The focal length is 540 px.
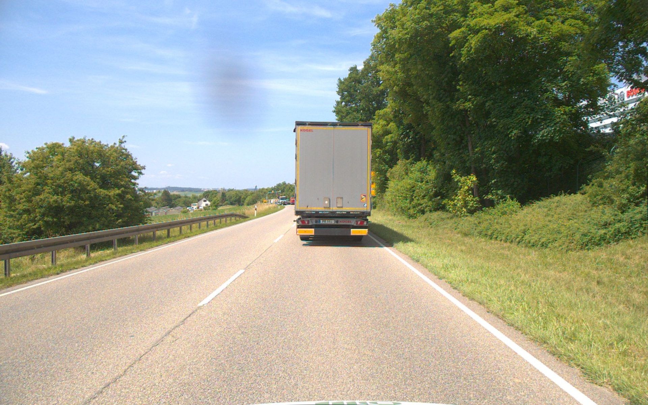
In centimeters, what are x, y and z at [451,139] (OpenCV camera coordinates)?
(660, -306, 2943)

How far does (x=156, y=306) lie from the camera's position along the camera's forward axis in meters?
8.03

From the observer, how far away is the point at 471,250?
18.6 meters

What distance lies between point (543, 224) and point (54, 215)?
16.5 meters

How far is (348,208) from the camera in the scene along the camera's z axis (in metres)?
17.5

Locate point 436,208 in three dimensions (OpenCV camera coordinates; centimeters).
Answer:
(679, 53, 3467)

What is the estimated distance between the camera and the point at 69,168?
19283 millimetres

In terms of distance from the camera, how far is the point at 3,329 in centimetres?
680

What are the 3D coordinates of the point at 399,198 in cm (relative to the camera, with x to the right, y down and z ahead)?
(534, -1, 4182)

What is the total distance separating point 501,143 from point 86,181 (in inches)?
728

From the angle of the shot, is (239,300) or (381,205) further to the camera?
(381,205)

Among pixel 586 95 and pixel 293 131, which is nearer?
pixel 293 131

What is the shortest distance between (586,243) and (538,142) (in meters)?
9.73

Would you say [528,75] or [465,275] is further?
[528,75]

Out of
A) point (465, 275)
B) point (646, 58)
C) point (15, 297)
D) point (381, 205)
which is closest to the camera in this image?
point (15, 297)

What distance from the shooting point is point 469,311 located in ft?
25.3

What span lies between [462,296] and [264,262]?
5980 mm

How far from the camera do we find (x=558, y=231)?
55.0 ft

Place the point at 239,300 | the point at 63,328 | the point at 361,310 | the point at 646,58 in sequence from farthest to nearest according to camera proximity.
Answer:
the point at 646,58, the point at 239,300, the point at 361,310, the point at 63,328

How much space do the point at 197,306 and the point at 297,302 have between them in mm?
1471

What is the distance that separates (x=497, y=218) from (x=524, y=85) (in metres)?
7.51

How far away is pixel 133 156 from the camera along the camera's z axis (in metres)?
22.7

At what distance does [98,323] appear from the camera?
704cm
